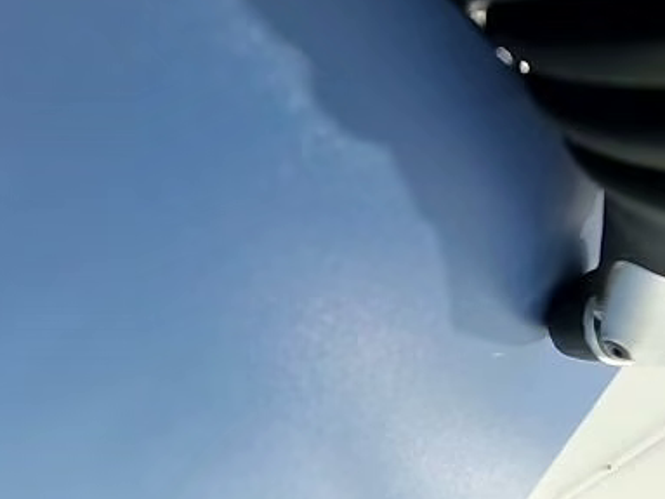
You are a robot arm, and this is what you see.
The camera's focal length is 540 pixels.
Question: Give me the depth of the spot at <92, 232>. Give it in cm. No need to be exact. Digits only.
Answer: 6

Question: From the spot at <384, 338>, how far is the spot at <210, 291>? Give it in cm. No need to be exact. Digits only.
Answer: 3

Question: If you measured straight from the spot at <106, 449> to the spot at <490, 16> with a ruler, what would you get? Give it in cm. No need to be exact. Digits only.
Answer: 7

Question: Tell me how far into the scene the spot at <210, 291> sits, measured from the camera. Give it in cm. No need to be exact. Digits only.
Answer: 7

